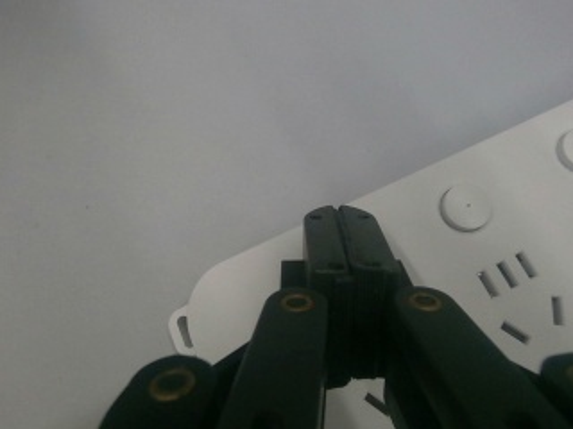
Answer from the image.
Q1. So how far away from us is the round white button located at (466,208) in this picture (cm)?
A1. Roughly 11.8 cm.

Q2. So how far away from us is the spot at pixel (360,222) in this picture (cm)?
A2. Roughly 9.1 cm.

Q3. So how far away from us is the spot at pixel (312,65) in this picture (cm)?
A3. Roughly 17.5 cm.

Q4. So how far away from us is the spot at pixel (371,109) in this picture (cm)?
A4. Roughly 16.7 cm.

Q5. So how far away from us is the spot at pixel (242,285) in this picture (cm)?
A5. Roughly 11.5 cm.

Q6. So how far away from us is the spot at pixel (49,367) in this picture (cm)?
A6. Roughly 14.1 cm.

